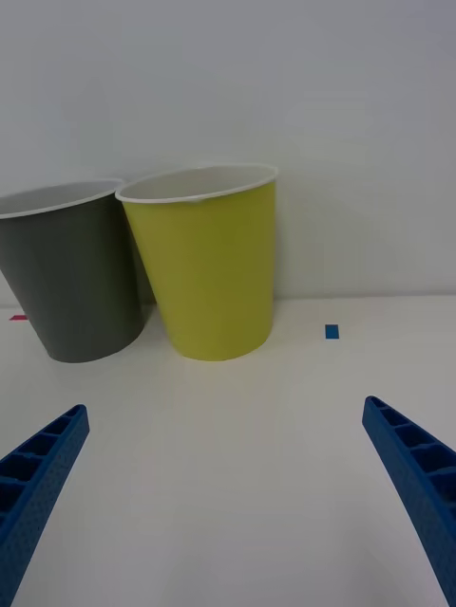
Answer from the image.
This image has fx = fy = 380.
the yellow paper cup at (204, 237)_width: 169 millimeters
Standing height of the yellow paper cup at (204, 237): 227 millimeters
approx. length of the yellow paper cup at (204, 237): 279 millimeters
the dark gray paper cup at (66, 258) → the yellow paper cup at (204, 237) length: 184 millimeters
